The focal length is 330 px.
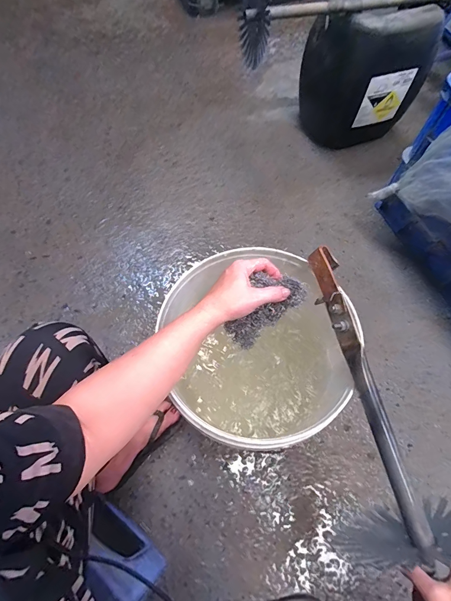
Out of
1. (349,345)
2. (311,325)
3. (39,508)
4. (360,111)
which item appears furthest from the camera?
(360,111)

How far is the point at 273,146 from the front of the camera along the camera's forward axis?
3.940 ft

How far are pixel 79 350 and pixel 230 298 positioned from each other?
0.196 m

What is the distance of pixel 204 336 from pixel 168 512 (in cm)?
49.4

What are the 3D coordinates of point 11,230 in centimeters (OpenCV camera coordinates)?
(-64.9, -21.4, 100.1)

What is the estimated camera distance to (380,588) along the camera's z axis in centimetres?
64.7

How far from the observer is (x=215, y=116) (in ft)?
4.223

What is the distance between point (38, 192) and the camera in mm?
1086

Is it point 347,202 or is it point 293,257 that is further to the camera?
point 347,202

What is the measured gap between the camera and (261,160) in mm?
1166

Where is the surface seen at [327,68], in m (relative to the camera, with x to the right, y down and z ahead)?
(0.311, -0.705, 0.996)

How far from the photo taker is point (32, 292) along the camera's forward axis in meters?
0.899

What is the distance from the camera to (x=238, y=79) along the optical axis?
140.2 cm

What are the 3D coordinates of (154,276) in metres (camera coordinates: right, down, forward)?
(-0.200, -0.067, 0.931)

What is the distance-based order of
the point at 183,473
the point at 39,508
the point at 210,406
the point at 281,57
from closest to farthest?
the point at 39,508 → the point at 210,406 → the point at 183,473 → the point at 281,57

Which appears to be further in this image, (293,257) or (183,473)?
(183,473)

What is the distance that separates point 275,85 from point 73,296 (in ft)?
3.912

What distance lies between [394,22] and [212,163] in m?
0.631

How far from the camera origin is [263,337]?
0.612 metres

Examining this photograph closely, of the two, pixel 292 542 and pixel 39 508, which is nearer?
pixel 39 508

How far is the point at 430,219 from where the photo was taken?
35.74 inches

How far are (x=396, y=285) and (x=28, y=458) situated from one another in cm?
94.4

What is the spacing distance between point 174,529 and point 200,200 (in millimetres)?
871
